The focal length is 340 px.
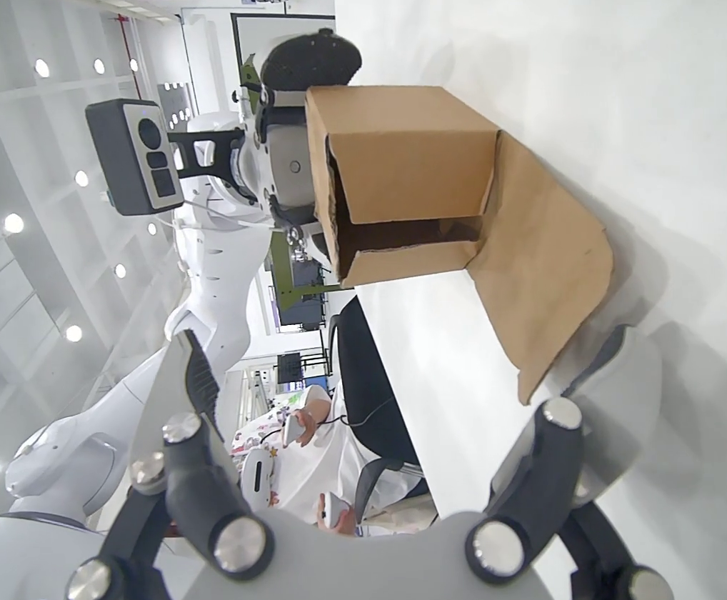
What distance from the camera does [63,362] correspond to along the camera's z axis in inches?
164.37

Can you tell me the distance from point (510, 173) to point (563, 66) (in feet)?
0.134

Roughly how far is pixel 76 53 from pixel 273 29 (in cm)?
515.2

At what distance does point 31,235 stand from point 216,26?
3.622 m

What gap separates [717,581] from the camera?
70 mm

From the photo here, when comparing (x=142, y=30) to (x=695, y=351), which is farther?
(x=142, y=30)

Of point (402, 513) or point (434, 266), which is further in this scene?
point (402, 513)

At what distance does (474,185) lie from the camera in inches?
6.05

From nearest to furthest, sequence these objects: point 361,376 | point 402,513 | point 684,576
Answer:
point 684,576, point 361,376, point 402,513

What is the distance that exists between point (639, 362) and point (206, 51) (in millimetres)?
6405

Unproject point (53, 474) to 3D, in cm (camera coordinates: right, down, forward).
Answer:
(-42.9, 24.0, 45.9)

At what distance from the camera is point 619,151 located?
9.0 centimetres

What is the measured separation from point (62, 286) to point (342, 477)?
508.6 centimetres

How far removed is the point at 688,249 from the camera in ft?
0.243

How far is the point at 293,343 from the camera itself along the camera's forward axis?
17.448ft

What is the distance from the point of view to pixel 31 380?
3.768m

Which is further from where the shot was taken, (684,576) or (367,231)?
(367,231)

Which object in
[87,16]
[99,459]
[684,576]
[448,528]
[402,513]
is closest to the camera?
[448,528]

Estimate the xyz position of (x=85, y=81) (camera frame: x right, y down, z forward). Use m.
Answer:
(-3.726, -2.918, 4.500)

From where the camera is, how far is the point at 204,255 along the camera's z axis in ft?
1.370

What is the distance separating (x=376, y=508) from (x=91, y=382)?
515.8 centimetres

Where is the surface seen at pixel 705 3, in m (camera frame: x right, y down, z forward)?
(0.075, -0.066, 0.061)

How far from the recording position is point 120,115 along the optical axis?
190 millimetres
